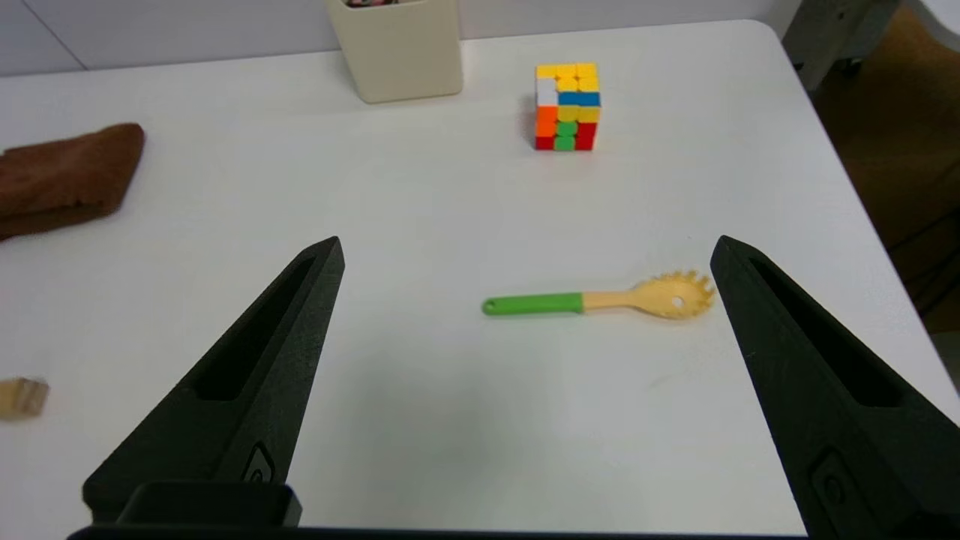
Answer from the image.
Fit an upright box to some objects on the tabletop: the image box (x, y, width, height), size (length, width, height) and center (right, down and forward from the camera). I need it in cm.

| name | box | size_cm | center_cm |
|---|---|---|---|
| rubik's cube | [536, 63, 65, 88] | [5.6, 5.3, 5.6] | [8.0, -14.6, 45.4] |

